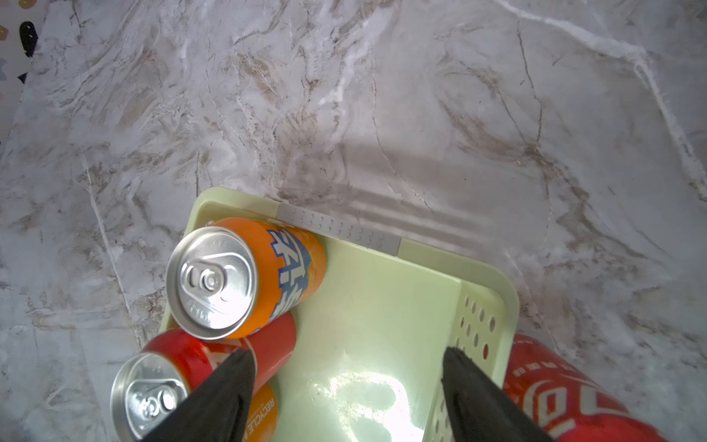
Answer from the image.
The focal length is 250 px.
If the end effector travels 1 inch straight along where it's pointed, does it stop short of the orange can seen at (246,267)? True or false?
true
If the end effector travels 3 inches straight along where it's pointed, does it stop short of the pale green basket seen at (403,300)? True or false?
true
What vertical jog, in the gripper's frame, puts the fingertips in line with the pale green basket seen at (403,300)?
In the gripper's frame, the vertical correction needed to align with the pale green basket seen at (403,300) is 2.6 inches down.
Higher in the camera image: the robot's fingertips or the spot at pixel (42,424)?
In the camera image, the robot's fingertips appear higher than the spot at pixel (42,424).
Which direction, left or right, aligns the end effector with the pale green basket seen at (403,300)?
For the pale green basket seen at (403,300), it's right.
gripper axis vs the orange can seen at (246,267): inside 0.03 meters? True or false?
false
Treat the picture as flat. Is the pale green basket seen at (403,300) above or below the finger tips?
The pale green basket seen at (403,300) appears above the finger tips in the picture.
